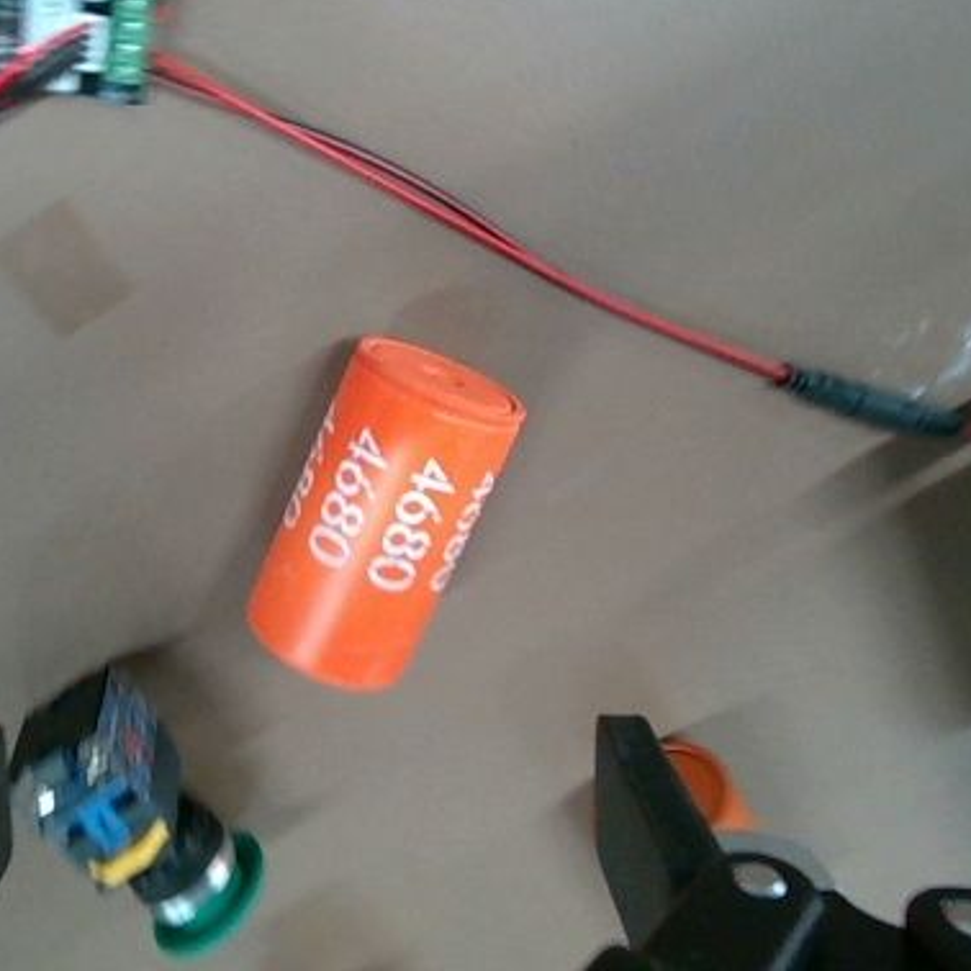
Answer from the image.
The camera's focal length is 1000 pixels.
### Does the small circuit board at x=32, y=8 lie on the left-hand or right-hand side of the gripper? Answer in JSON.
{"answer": "left"}

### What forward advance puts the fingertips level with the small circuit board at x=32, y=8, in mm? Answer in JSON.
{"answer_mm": 72}

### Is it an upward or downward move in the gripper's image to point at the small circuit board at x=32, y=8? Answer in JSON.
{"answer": "up"}

